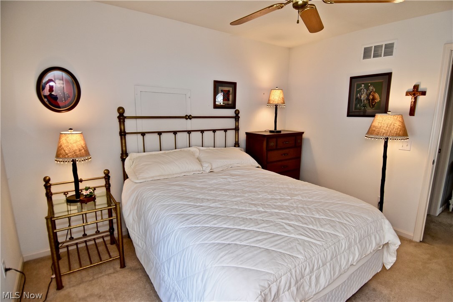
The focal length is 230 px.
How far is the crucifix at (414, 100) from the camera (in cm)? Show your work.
Edge pixels: (424, 90), (410, 116)
Real span ≈ 32.4 cm
Span in the image = √((424 - 410)² + (116 - 90)²) = 30 px
Depth = focal length · real span / span in the image = 230 · 32.4 / 30 = 248.4 cm
